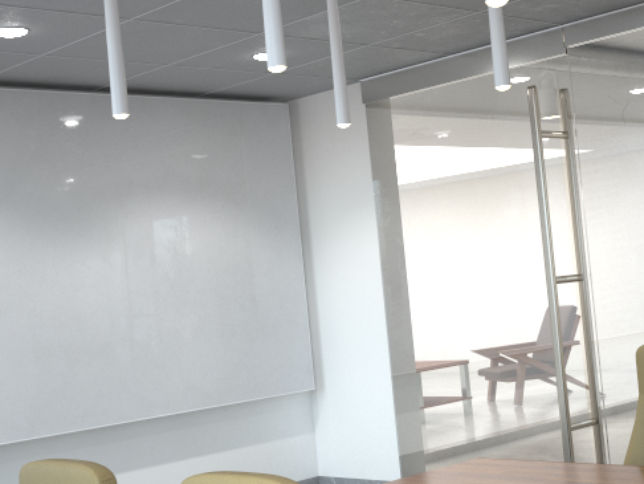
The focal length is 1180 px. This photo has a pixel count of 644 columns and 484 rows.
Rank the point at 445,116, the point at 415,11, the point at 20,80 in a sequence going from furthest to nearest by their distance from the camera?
1. the point at 445,116
2. the point at 20,80
3. the point at 415,11

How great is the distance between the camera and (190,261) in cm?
927

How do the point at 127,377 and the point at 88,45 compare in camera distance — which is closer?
the point at 88,45

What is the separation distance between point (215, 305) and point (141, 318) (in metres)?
0.72

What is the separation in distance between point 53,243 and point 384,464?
331 centimetres

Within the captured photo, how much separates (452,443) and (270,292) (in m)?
1.97

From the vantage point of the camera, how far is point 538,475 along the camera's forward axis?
5308 mm

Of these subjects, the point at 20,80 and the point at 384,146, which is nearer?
the point at 20,80

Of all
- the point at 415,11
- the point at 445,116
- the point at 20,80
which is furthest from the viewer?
the point at 445,116

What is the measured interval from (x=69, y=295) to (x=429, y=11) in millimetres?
3288

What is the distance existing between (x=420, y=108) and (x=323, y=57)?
1.03 metres

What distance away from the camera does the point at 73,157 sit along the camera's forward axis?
340 inches

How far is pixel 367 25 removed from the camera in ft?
25.1

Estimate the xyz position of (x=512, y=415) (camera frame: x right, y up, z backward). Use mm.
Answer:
(1410, -1288, -8699)

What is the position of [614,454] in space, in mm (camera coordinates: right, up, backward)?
(2014, -1461, -8079)

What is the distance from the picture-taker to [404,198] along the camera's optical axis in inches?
369

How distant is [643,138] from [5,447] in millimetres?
4877

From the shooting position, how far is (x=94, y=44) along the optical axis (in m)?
7.46

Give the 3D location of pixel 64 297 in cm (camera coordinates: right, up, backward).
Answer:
(-185, -40, -846)

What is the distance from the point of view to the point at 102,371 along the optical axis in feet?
28.3

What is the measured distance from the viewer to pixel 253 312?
31.8 ft

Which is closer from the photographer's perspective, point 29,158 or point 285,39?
point 285,39

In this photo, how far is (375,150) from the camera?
9594mm
